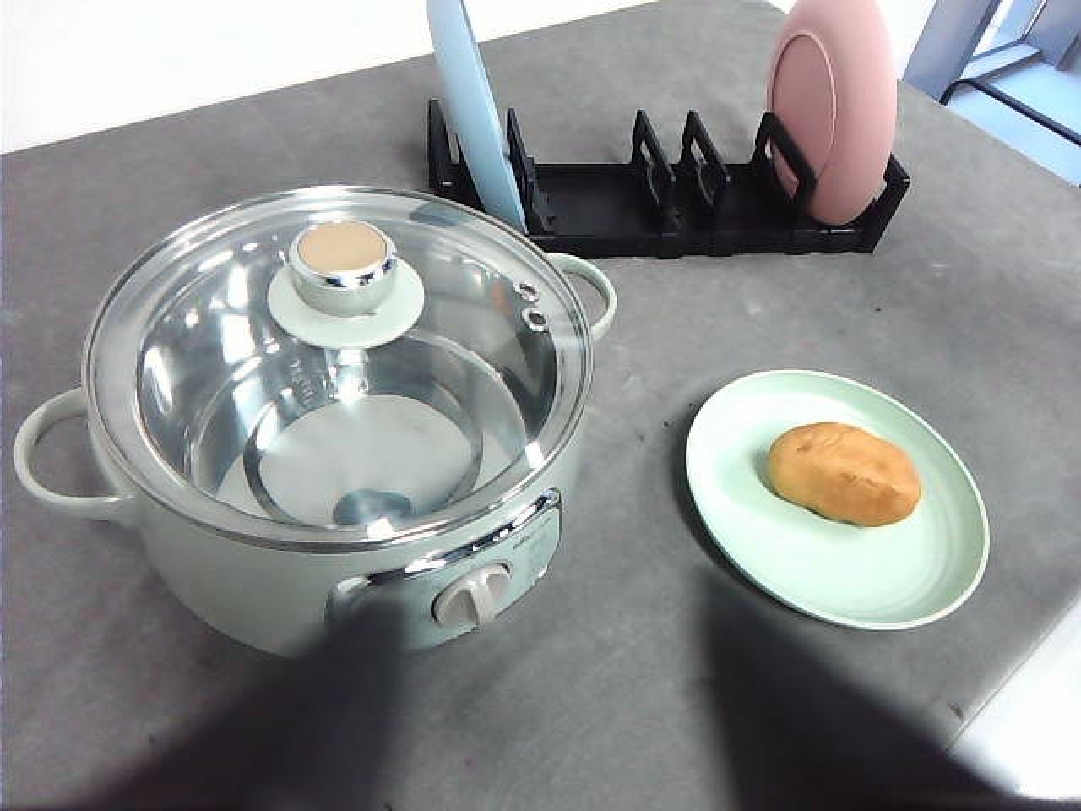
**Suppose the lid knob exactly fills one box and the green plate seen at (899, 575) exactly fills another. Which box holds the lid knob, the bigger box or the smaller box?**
the smaller box

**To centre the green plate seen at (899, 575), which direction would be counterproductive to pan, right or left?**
left

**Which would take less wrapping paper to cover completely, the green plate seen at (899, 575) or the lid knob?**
the lid knob

